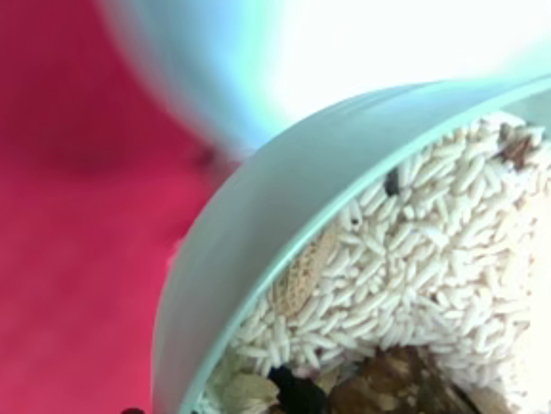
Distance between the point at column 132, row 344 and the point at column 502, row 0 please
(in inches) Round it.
roughly 7 in
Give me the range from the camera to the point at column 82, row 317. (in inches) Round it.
roughly 9 in
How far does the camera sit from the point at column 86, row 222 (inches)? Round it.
roughly 9 in
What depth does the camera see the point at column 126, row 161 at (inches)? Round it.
roughly 9 in
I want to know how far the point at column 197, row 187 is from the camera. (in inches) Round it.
roughly 9 in
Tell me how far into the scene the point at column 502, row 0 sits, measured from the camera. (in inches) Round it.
roughly 9 in
